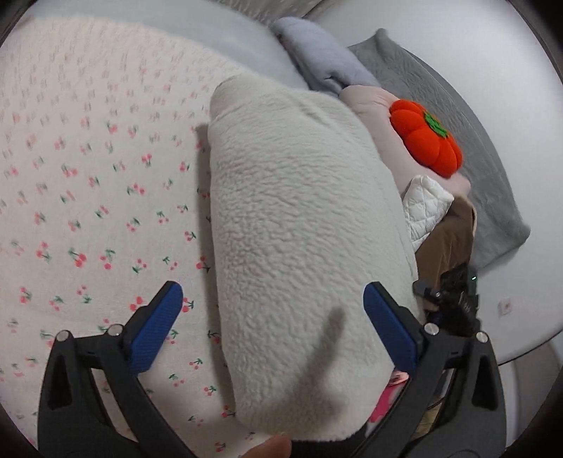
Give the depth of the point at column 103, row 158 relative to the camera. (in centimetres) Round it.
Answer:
17 centimeters
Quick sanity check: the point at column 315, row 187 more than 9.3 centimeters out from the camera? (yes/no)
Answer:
yes
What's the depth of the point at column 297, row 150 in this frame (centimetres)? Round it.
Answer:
16 centimeters
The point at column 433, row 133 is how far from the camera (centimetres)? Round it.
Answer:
52 centimeters
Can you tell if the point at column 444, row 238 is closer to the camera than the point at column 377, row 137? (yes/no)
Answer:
yes
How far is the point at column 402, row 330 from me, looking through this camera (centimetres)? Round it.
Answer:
7 centimeters
